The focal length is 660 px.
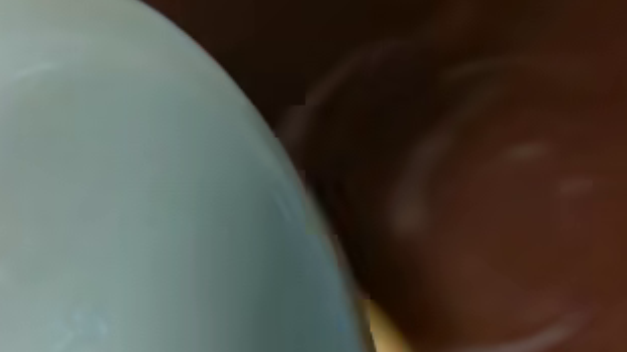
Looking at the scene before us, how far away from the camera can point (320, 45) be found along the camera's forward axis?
0.996ft

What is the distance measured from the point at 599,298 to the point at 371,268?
93 mm

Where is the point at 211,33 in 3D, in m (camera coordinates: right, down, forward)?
(-0.049, -0.069, 0.328)

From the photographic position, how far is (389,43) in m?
0.29

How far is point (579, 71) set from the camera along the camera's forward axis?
25.6 centimetres

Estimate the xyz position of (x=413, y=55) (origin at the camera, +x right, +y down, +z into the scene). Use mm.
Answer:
(44, -52, 285)

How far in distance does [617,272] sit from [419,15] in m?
0.14

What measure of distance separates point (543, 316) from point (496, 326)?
19mm

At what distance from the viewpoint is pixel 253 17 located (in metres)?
0.32

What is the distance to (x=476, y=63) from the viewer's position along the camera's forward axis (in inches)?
10.75

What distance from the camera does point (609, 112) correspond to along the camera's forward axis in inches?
9.81

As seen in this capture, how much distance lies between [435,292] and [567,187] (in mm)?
68

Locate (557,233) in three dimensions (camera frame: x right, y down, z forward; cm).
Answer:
(9.6, 2.3, 25.1)

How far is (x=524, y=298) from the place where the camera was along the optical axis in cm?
25.2

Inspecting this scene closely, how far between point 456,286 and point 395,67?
9.8 centimetres

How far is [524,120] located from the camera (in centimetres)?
26.2

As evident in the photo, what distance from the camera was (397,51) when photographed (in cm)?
28.8
